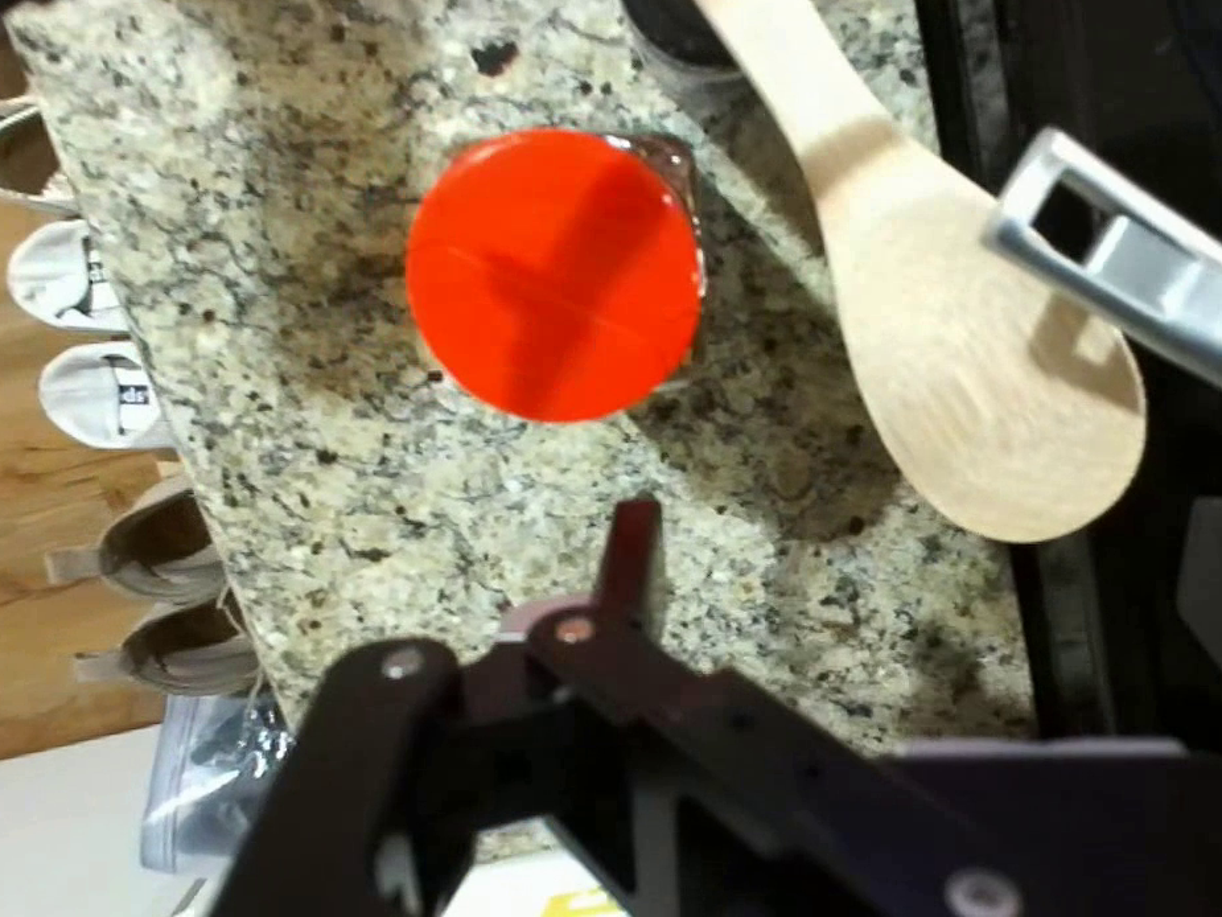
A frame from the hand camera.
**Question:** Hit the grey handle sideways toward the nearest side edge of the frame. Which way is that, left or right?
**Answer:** right

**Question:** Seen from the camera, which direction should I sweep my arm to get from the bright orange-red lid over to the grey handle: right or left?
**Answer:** right

